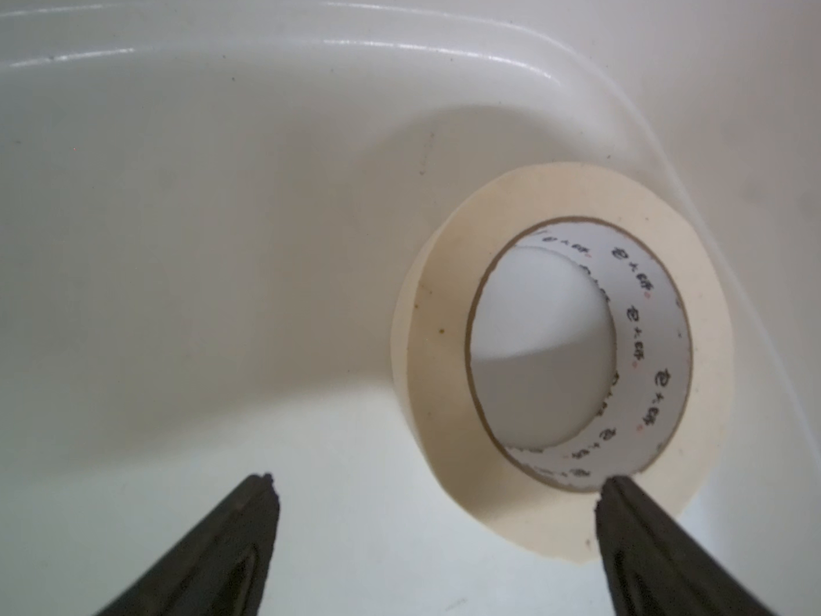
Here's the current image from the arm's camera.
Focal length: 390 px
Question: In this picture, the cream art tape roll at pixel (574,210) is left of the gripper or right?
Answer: right

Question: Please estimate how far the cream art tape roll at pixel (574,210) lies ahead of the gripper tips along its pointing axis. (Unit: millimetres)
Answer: 61

